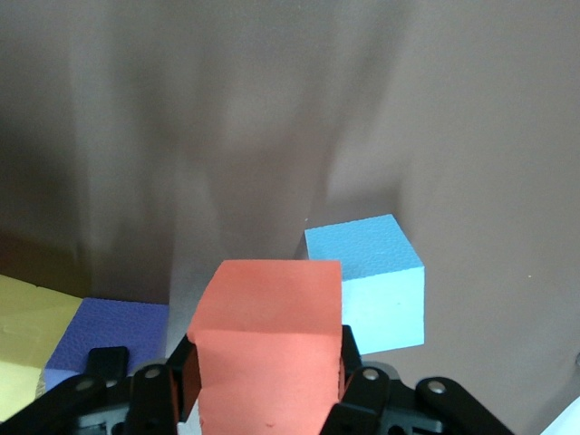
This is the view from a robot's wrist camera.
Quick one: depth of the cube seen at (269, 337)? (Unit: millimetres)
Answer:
131mm
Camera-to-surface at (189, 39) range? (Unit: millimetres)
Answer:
180mm
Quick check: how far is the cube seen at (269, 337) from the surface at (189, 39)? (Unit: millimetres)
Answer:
152mm
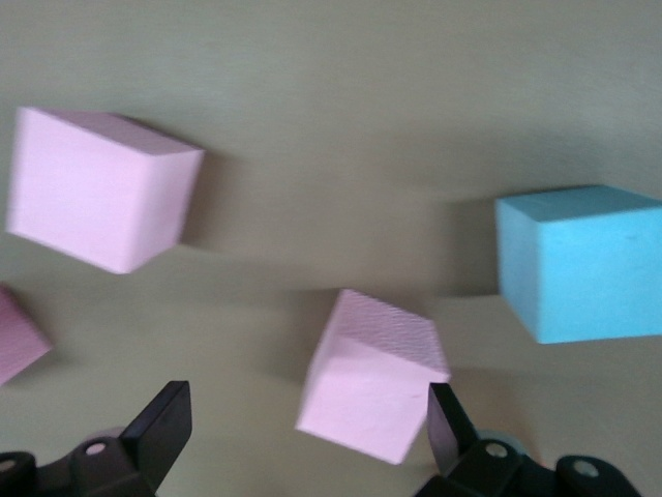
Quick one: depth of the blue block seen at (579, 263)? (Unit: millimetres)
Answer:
177mm
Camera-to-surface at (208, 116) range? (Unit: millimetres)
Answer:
228mm
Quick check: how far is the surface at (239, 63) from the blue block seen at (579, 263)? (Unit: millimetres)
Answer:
198mm
